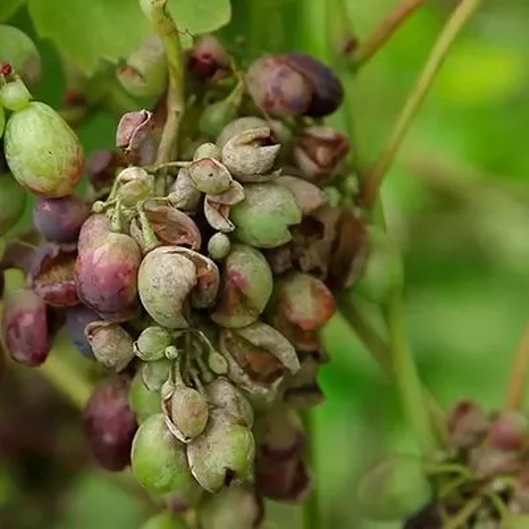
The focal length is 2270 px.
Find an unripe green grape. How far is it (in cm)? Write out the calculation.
Pixel: (42, 151)
Edge pixels: (23, 109), (64, 196)
Span in pixels = sqrt((64 - 23)^2 + (196 - 109)^2) = 96 px
Actual span ≈ 1.7 cm
Distance = focal length * actual span / span in pixels = 2270 * 1.7 / 96 = 40.2 cm
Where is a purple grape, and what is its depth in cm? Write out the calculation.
Pixel: (110, 423)
Edge pixels: (110, 378), (110, 470)
Span in pixels = 470 - 378 = 92 px
Actual span ≈ 1.8 cm
Distance = focal length * actual span / span in pixels = 2270 * 1.8 / 92 = 44.4 cm
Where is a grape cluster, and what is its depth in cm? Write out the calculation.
Pixel: (203, 279)
Edge pixels: (167, 525), (222, 49)
Span in pixels = sqrt((222 - 167)^2 + (525 - 49)^2) = 479 px
Actual span ≈ 8.6 cm
Distance = focal length * actual span / span in pixels = 2270 * 8.6 / 479 = 40.8 cm
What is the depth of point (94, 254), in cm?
39.1
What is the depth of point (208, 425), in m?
0.393
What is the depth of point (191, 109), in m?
0.442
